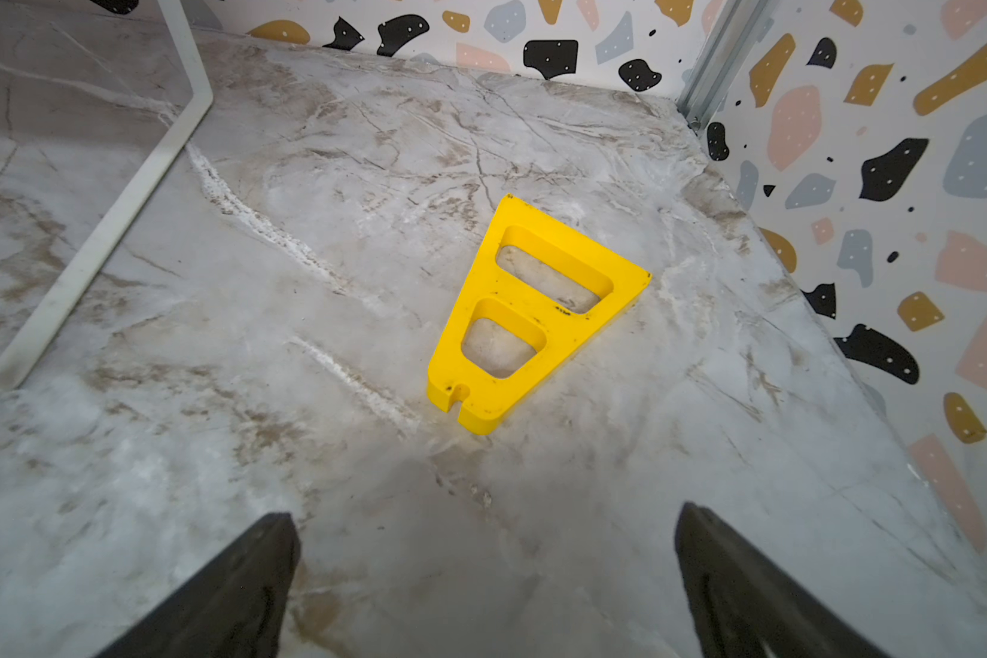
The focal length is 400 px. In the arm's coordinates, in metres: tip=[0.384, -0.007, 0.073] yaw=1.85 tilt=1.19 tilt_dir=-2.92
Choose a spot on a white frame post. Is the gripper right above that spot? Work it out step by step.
White frame post: pixel (27, 346)
Going straight down, the gripper lands at: (463, 576)
Error right in the image ~ -0.175 m
Error up in the image ~ 0.064 m
Image right, in the arm's axes = (cos(yaw), sin(yaw)) = (cos(1.85), sin(1.85)) = (-0.276, 0.961)
Image up, in the arm's axes = (-sin(yaw), cos(yaw)) = (-0.961, -0.276)
Move = error right * image right + error up * image up = -0.175 * (-0.276, 0.961) + 0.064 * (-0.961, -0.276) = (-0.013, -0.186) m
Target = tip + move = (0.384, -0.007) + (-0.013, -0.186) = (0.371, -0.193) m
Length of the move = sqrt((-0.013)**2 + (-0.186)**2) = 0.186 m
Lined up (within 0.02 m)? 0.186 >= 0.02, so no
